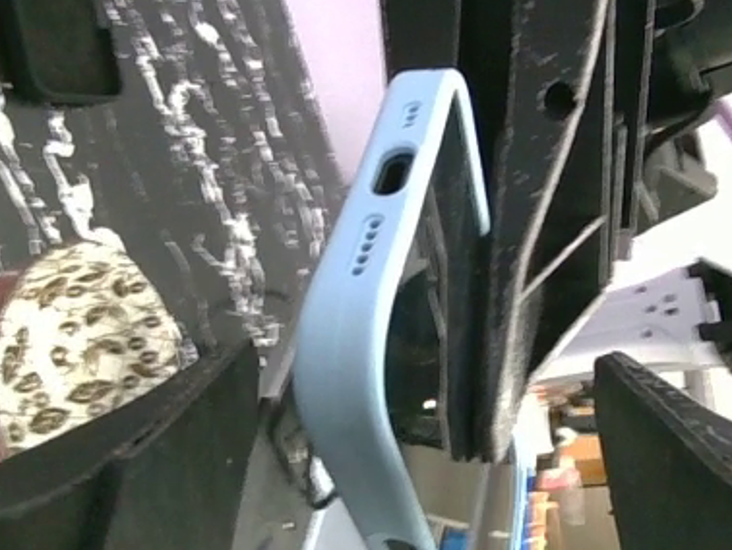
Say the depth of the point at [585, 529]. 469.9 centimetres
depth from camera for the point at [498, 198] 16.5 centimetres
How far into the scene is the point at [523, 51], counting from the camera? 16.9 centimetres
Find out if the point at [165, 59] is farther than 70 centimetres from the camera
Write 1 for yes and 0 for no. 0
